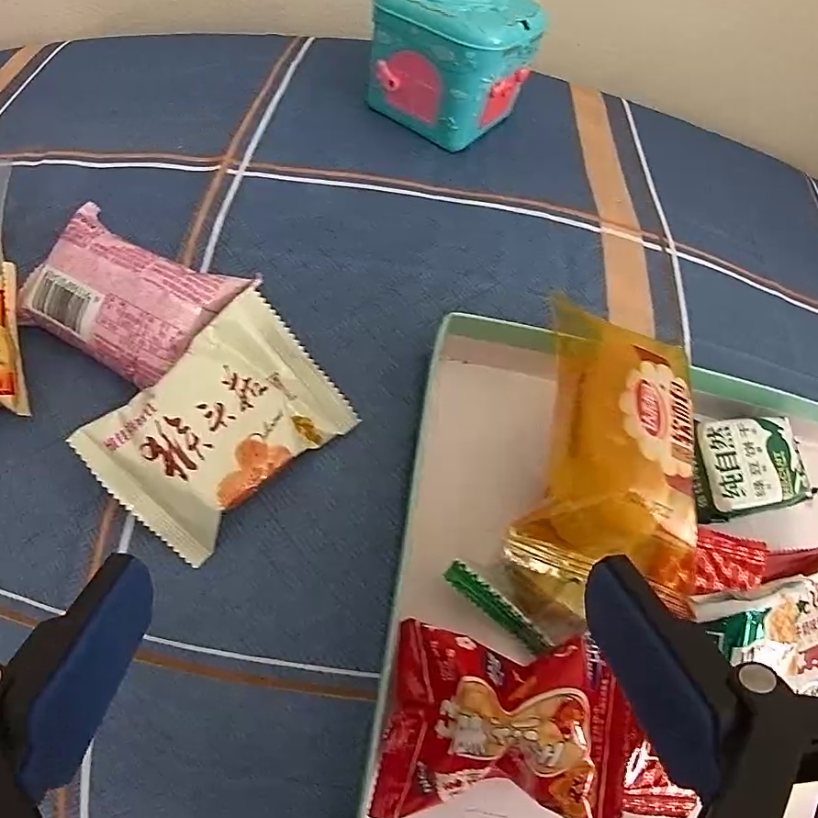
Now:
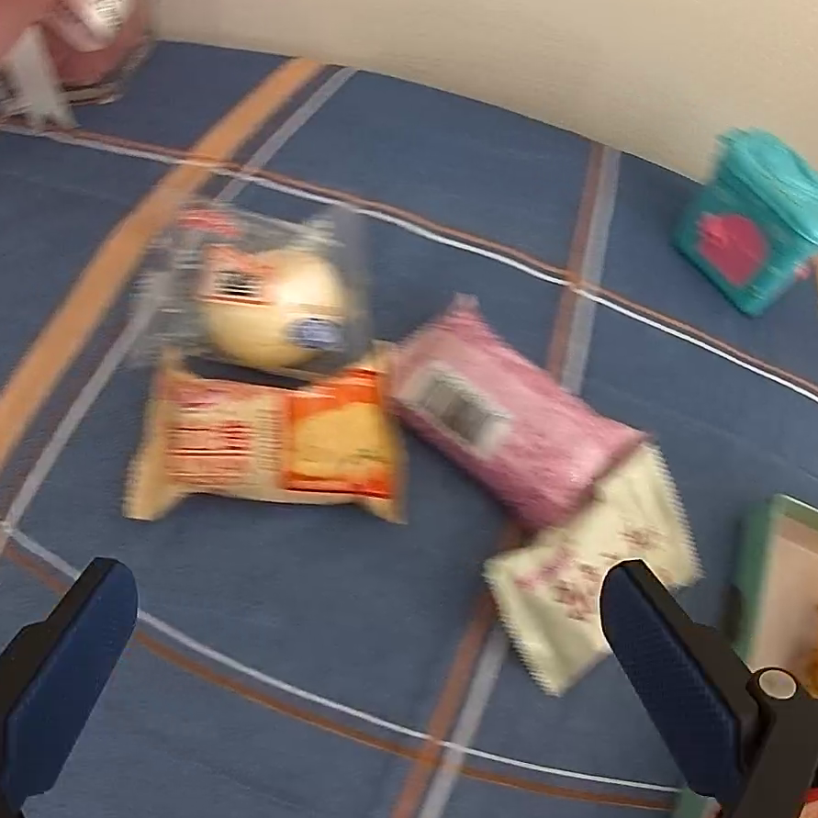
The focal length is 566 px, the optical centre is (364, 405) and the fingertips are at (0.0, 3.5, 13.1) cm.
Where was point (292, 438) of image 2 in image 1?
out of view
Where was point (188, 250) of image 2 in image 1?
out of view
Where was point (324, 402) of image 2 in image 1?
out of view
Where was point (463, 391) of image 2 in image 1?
[64, 284]
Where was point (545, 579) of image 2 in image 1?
[130, 438]
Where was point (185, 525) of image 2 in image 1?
out of view
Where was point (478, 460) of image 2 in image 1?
[86, 342]
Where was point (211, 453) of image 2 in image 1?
out of view
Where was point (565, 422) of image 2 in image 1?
[153, 287]
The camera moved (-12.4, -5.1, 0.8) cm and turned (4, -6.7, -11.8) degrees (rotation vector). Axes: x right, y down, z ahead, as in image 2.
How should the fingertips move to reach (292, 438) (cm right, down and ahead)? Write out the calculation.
In image 1: out of view, so can't triangulate
Depth by eye ≈ 18.9 cm
Right of the camera = (x - centre x) · depth / focal length = (292 - 364) · 18.9 / 566 = -2.4 cm
Down from the camera = (y - centre y) · depth / focal length = (438 - 405) · 18.9 / 566 = 1.1 cm
Offset = (right, down, depth) - fingertips = (-2.4, 1.1, 18.9) - (0.0, 3.5, 13.1) = (-2.4, -2.4, 5.8) cm
If I closed now, would that point be between the fingertips? no
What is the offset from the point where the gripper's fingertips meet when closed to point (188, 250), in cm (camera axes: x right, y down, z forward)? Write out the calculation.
In image 1: out of view, so can't triangulate
Depth by eye ≈ 21.7 cm
Right of the camera ≈ -7.2 cm
Down from the camera ≈ -6.3 cm
Offset = (right, down, depth) - fingertips = (-7.2, -6.3, 21.7) - (0.0, 3.5, 13.1) = (-7.2, -9.8, 8.6) cm
If I closed now, would that point be between the fingertips? no
